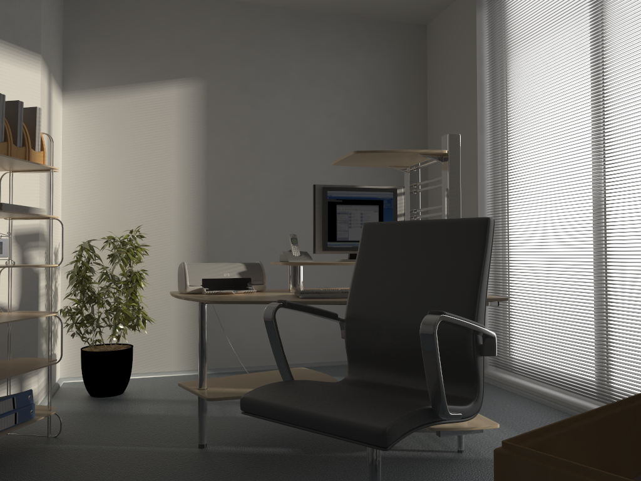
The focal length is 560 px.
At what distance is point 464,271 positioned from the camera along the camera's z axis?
1717mm

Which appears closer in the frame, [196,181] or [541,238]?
[541,238]

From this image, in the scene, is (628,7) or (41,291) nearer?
(628,7)

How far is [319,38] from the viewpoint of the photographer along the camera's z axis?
470 cm

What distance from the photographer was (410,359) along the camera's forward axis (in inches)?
70.1

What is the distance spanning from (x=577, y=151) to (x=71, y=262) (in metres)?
3.25

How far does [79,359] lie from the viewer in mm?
4109

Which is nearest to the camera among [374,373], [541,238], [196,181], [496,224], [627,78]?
[374,373]

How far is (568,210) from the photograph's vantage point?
3.53 m

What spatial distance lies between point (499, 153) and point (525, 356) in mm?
1473

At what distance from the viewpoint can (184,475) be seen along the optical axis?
2.34m

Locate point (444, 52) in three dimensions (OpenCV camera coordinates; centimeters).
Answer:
(105, -158, 469)

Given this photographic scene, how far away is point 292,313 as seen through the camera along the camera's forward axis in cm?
458

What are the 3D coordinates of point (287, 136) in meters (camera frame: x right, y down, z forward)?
(-0.28, -0.86, 4.60)

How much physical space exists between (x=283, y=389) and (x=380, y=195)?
5.56 feet

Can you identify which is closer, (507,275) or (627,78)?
(627,78)

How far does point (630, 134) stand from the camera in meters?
3.07

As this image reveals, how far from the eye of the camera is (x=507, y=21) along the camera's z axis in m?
3.95

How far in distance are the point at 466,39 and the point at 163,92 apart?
94.8 inches

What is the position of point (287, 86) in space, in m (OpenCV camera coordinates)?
(-0.28, -1.28, 4.61)

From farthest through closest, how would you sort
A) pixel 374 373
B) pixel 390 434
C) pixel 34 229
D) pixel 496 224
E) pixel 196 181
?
pixel 196 181, pixel 496 224, pixel 34 229, pixel 374 373, pixel 390 434

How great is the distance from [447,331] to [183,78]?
3.43 metres

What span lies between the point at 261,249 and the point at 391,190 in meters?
1.72
